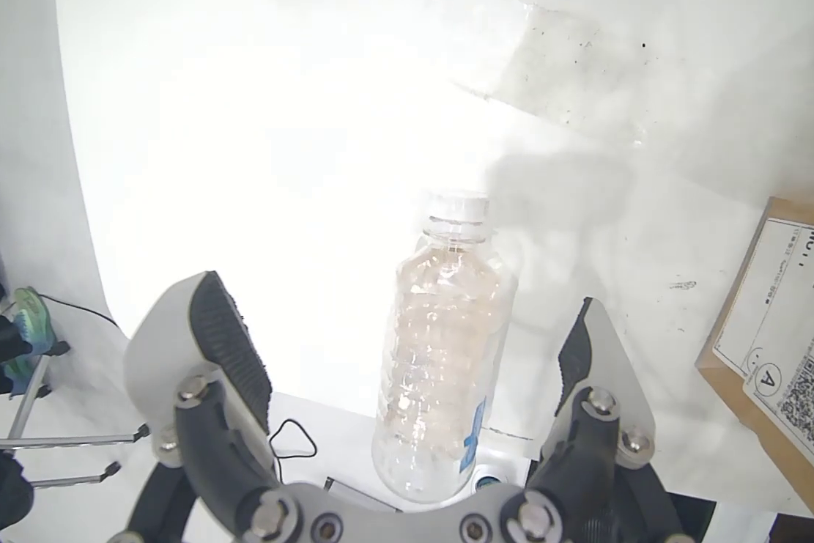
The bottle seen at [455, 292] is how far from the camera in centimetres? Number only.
18.2

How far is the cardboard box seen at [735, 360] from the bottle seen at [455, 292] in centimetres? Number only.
14.5

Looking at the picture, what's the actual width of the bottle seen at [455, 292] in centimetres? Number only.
6.3

